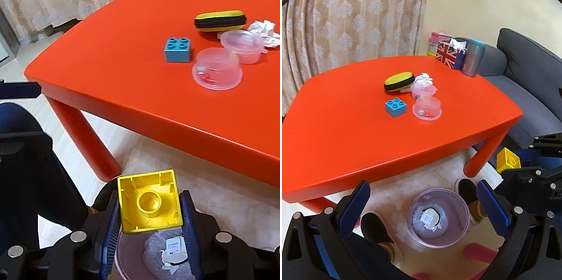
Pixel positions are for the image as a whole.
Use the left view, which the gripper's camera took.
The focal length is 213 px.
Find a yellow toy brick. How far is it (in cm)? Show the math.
Pixel: (149, 203)
Opposite edges: (145, 173), (153, 231)
Apparent size = √((153 - 145)² + (231 - 173)²) = 59 px
Actual size ≈ 3.1 cm
Distance from the camera = focal length × actual size / apparent size = 213 × 3.1 / 59 = 11.2 cm
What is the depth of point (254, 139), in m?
0.180
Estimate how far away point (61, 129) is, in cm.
94.5
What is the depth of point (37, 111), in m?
1.068
